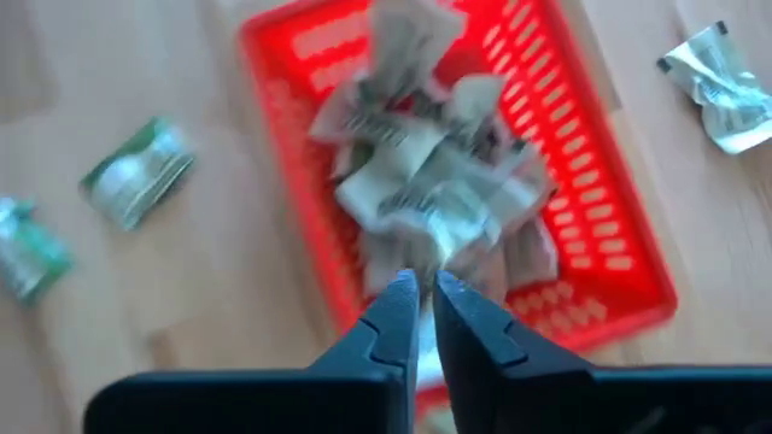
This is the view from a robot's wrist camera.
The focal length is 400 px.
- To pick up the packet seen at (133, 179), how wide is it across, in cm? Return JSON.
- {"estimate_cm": 3.3}
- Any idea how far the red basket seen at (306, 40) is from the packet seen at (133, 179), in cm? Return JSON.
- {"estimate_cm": 11.3}
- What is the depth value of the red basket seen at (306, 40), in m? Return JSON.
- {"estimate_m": 0.156}
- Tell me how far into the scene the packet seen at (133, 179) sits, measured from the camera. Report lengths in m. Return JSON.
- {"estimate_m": 0.193}
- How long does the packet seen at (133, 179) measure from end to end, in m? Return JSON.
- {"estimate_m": 0.055}
